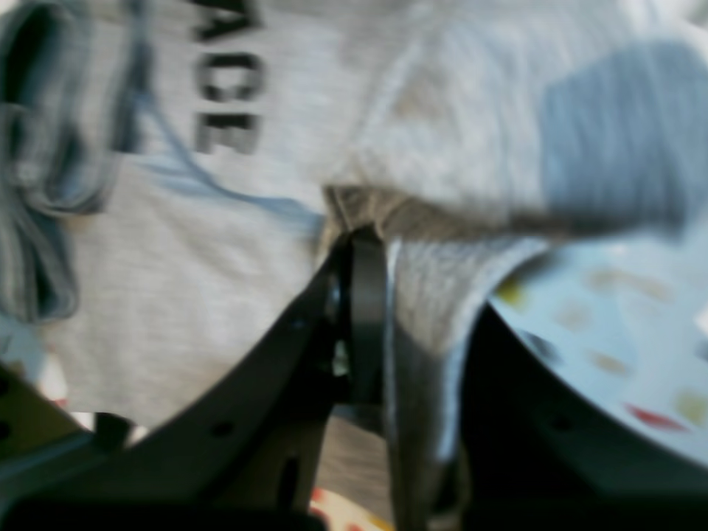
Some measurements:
**how much behind the spot at pixel (656,254) is the spot at pixel (186,36)
In cm, please. Digits only.**
6.6

**how much behind the spot at pixel (655,223) is the spot at pixel (200,77)
In cm, please. Digits only.**
6.6

**Between the spot at pixel (655,223) and the spot at pixel (624,208), how far is it, in cm? Digits only.**
1.1

**Estimate the distance from the camera to the spot at pixel (624,208). In cm, please. Digits only.**
12.9

**What's the range from the camera to the spot at pixel (639,285), in cm? Digits only.**
13.0

**Would you say the spot at pixel (698,319) lies more than 10 centimeters from where the camera is?**
Yes.

